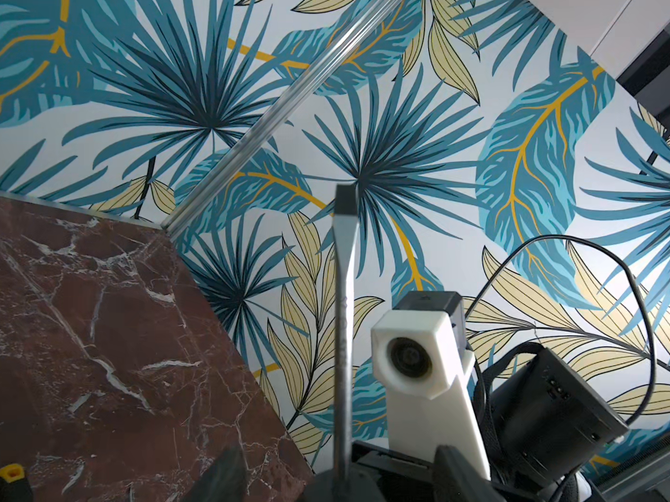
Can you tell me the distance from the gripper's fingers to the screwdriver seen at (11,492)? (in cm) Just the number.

38.9

